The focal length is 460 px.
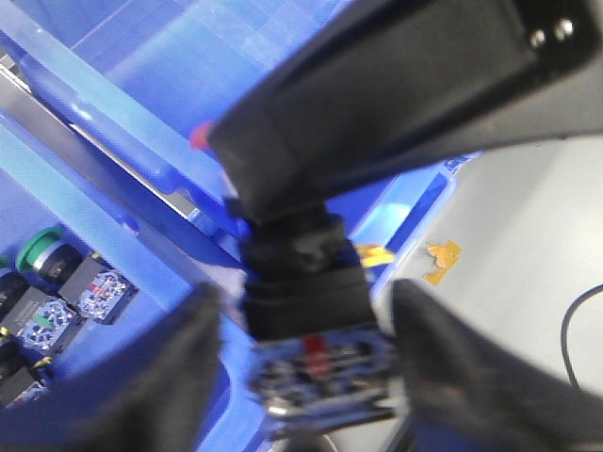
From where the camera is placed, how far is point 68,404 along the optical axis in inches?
2.49

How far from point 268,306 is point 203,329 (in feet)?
0.092

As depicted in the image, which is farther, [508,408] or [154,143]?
[154,143]

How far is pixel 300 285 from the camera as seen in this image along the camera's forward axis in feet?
0.440

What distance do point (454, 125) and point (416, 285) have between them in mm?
40

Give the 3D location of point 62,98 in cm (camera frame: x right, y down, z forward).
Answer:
(-13.2, -6.0, 25.8)

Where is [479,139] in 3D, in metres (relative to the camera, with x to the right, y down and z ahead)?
(0.039, -0.015, 0.104)

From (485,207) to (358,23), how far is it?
117.3 cm

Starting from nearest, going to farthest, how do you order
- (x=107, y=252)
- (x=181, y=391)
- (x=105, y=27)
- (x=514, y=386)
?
(x=514, y=386)
(x=181, y=391)
(x=107, y=252)
(x=105, y=27)

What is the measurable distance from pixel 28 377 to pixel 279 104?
272 millimetres

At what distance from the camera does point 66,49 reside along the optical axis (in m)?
0.247

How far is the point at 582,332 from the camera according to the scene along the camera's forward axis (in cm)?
107.0

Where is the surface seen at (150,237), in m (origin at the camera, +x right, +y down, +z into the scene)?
(-0.079, 0.016, 0.242)

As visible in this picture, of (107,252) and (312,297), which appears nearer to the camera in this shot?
(312,297)

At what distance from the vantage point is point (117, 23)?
0.378m

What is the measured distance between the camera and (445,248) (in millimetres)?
1143

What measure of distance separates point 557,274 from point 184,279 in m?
1.116

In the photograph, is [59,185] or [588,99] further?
[59,185]

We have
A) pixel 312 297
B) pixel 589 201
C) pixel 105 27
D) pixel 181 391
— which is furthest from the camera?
pixel 589 201

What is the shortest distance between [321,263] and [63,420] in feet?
0.279

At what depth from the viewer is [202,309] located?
113mm

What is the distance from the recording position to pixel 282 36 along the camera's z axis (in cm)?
44.6

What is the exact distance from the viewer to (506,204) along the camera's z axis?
3.890 feet
